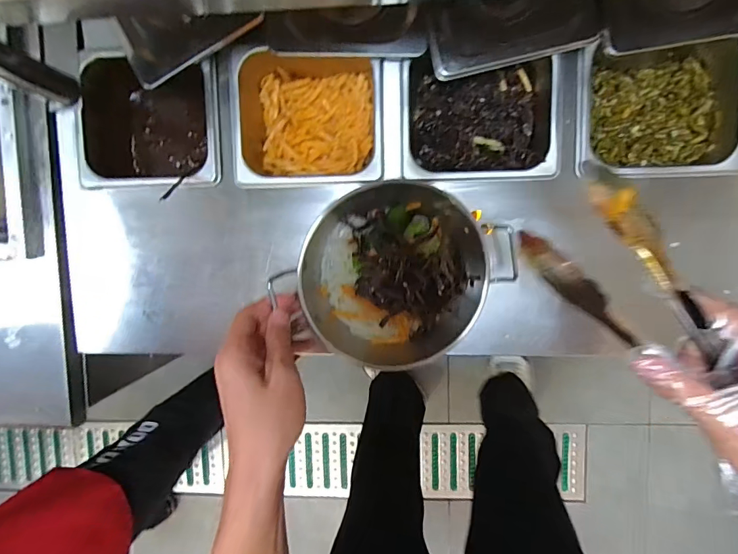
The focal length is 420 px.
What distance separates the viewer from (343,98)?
0.521 metres

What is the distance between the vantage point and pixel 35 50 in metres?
0.499

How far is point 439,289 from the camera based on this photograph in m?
0.436

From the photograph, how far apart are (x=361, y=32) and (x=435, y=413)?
3.569ft

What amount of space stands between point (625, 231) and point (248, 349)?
12.42 inches

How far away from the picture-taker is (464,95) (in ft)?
1.667

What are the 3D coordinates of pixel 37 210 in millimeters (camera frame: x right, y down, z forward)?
(-408, -82, 516)

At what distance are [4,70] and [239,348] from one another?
1.254 feet

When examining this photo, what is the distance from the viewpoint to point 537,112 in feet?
1.607

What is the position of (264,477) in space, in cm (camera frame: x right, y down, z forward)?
(-7.9, 15.1, 31.7)

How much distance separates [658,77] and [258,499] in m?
0.627

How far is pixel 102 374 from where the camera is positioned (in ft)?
1.973

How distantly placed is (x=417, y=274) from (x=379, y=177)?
13.2 centimetres

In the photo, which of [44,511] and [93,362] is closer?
[93,362]

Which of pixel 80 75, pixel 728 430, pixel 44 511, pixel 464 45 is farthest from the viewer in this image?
pixel 44 511

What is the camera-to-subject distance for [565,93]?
45.6cm

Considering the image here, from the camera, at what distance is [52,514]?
2.186 ft

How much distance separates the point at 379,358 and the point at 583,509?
119.2cm

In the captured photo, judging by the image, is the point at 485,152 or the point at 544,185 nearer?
the point at 544,185

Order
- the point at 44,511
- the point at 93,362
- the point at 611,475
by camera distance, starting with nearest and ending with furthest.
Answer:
the point at 93,362 < the point at 44,511 < the point at 611,475

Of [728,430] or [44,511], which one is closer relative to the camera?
[728,430]

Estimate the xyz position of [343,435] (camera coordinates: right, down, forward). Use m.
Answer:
(-0.082, 0.503, 1.326)

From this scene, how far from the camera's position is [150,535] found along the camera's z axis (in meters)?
1.398
